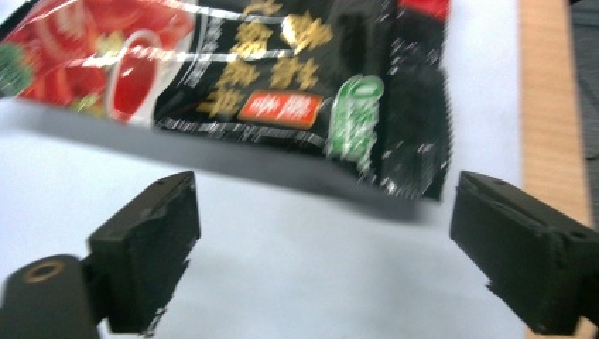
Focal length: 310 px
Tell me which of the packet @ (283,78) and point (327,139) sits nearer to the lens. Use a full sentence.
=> Out of the packet @ (283,78) and point (327,139), closest to the camera is point (327,139).
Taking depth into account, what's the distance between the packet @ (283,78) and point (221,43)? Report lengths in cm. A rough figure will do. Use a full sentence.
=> The packet @ (283,78) and point (221,43) are 4cm apart.
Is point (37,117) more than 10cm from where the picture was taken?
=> Yes
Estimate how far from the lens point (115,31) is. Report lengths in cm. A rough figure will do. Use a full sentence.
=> Along the camera's viewing axis, point (115,31) is 15cm out.
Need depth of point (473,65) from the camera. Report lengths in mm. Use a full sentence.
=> From the viewpoint of this photo, point (473,65) is 172mm away.
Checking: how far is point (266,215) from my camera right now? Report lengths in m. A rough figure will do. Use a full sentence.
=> The depth of point (266,215) is 0.14m.
